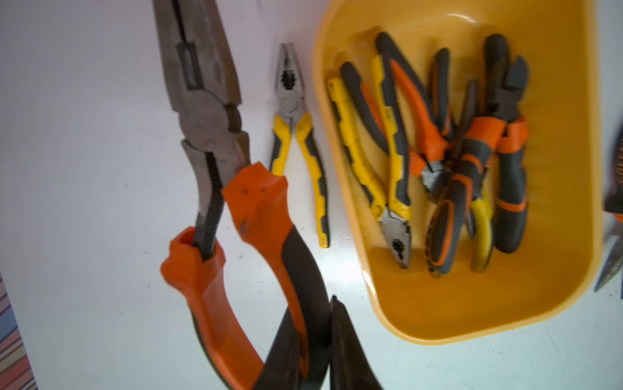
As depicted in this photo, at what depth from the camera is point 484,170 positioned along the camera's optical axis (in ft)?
0.552

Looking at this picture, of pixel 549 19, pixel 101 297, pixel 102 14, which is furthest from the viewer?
pixel 101 297

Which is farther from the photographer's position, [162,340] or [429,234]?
[162,340]

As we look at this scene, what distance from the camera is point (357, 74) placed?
17.3 centimetres

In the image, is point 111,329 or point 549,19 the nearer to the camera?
point 549,19

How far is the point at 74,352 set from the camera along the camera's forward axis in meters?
0.268

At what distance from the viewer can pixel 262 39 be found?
0.621ft

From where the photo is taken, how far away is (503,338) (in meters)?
0.244

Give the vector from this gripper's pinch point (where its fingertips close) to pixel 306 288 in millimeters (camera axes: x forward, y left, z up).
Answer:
(-24, 2, 21)

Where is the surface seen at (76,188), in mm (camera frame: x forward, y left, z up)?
(223, 242, 3)

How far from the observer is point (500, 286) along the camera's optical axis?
0.190m

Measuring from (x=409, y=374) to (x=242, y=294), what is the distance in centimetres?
21.6

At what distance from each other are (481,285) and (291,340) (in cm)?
20.7

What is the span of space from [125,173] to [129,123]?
4.7cm

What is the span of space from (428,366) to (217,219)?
0.306 metres

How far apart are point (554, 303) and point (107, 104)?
0.412 m

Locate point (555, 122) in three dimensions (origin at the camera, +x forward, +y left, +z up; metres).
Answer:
(0.159, -0.178, 0.048)

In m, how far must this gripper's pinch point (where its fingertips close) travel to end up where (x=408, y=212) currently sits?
0.130

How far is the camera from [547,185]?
183 millimetres

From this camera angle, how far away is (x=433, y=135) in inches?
7.10

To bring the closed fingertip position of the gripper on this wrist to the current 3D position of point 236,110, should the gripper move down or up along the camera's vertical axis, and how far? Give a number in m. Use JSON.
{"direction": "up", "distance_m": 0.073}

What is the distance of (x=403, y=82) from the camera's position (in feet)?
0.569

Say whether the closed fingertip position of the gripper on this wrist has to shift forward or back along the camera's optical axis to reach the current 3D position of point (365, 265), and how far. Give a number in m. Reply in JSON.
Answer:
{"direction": "forward", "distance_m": 0.064}

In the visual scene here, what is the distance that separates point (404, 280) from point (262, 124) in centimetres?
19.7

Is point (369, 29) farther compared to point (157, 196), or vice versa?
point (157, 196)

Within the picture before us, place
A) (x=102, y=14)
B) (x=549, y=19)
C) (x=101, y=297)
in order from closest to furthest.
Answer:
(x=549, y=19)
(x=102, y=14)
(x=101, y=297)

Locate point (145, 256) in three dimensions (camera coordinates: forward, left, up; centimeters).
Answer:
(23.6, 18.1, -6.6)
